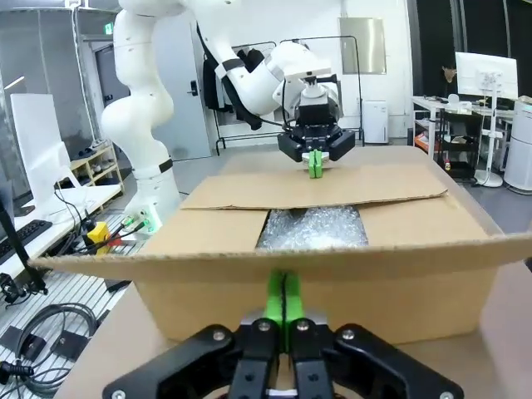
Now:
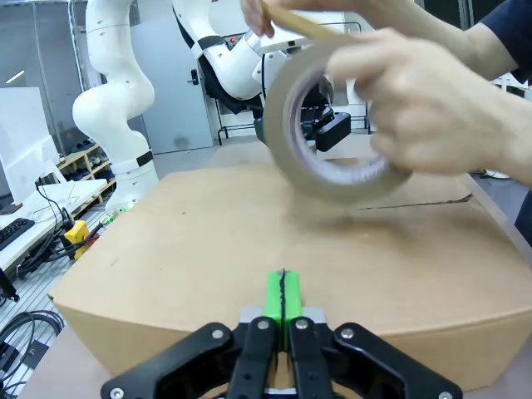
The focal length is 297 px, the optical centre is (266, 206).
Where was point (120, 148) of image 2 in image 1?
[144, 155]
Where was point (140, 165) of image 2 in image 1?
[162, 171]
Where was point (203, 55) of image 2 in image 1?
[226, 75]
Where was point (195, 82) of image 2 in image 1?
[195, 93]
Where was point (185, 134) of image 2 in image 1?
[184, 144]
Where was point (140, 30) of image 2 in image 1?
hidden
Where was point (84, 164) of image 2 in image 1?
[85, 171]
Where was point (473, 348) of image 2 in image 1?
[449, 291]
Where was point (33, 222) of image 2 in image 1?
[51, 223]
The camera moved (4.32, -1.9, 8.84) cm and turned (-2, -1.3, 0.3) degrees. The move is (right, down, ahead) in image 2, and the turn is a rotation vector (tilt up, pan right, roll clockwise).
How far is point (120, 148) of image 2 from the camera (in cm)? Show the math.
Match in image 1: (144, 155)
Lens distortion: too large to triangulate
Estimated depth ≈ 64.0 cm
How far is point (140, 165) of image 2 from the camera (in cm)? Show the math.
Match in image 1: (162, 171)
Lens distortion: too large to triangulate
Estimated depth ≈ 68.6 cm
